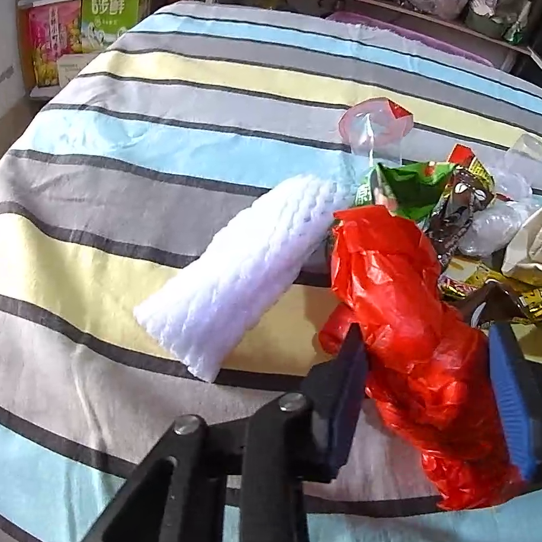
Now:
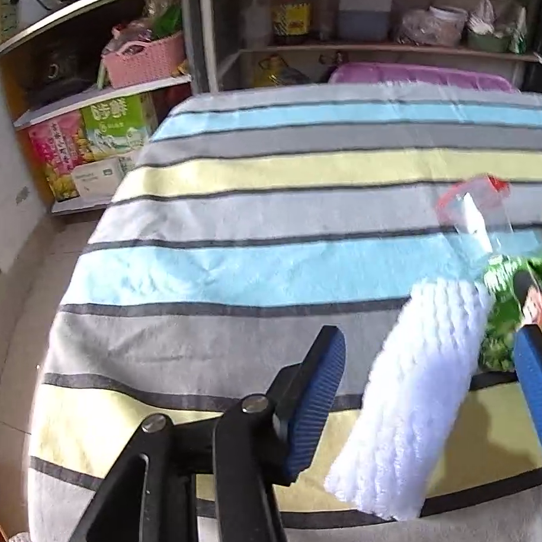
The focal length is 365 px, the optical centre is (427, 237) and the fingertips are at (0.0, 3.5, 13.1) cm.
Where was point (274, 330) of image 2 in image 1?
[161, 191]
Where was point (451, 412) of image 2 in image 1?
[271, 292]
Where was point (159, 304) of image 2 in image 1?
[82, 156]
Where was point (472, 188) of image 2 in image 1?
[373, 110]
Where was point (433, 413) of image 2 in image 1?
[253, 286]
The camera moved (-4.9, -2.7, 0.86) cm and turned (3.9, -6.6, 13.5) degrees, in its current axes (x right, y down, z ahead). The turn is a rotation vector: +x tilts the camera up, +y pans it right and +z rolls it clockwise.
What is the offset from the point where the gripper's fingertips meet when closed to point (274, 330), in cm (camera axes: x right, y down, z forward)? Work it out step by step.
In image 1: (161, 191)
Lens distortion: too large to triangulate
Depth by eye ≈ 16.4 cm
Right of the camera ≈ -7.5 cm
Down from the camera ≈ 4.6 cm
Offset = (right, down, depth) − fingertips = (-7.5, 4.6, 16.4) − (0.0, 3.5, 13.1) = (-7.5, 1.1, 3.3) cm
Between the fingers? no
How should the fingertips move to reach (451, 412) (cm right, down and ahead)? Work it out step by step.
In image 1: (271, 292)
Lens distortion: too large to triangulate
Depth by eye ≈ 12.2 cm
Right of the camera ≈ 0.9 cm
Down from the camera ≈ 6.4 cm
Offset = (right, down, depth) − fingertips = (0.9, 6.4, 12.2) − (0.0, 3.5, 13.1) = (0.9, 2.9, -0.9) cm
Between the fingers? no
